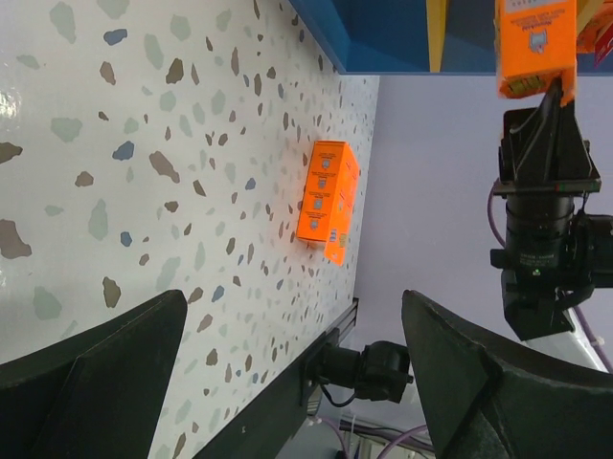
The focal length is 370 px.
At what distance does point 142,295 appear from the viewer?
0.23 meters

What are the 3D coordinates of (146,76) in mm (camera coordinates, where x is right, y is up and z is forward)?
(-94, 89, 210)

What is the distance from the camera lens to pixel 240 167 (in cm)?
32.2

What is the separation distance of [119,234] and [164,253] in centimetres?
4.1

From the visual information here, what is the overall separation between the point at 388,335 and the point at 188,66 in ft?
2.60

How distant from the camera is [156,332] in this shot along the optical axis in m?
0.12

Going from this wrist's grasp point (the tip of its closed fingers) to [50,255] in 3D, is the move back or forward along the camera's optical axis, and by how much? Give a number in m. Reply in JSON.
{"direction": "forward", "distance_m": 0.022}

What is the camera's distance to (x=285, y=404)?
50.7 cm

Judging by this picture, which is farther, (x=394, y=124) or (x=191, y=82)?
(x=394, y=124)

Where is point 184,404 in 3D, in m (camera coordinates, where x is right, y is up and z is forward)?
(-0.100, -0.133, 0.288)

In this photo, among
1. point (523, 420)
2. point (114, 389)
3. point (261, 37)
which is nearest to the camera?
point (523, 420)

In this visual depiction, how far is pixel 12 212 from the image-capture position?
15.3 cm

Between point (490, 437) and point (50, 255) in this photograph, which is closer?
point (490, 437)

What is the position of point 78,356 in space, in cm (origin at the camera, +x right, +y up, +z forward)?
(-5.2, -2.7, 8.2)

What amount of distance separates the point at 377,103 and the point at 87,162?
0.79 metres

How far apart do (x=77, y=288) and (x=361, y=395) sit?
0.49 metres

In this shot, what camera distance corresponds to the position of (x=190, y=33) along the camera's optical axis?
0.784 feet

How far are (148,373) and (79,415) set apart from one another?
0.111 feet

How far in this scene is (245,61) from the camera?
307 millimetres

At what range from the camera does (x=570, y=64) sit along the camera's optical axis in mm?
250

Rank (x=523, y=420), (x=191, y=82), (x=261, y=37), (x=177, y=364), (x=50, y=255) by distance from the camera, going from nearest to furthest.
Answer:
(x=523, y=420) < (x=50, y=255) < (x=191, y=82) < (x=177, y=364) < (x=261, y=37)

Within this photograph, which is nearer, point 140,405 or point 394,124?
point 140,405

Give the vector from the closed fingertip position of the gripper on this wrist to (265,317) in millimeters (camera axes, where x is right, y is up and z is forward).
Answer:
(-44, -71, 267)

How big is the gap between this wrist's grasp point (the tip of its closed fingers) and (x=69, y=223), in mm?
116

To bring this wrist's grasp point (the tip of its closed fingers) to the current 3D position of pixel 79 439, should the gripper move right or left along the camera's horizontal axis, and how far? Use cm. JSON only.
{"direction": "left", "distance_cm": 4.2}

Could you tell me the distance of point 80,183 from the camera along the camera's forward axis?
0.18 meters
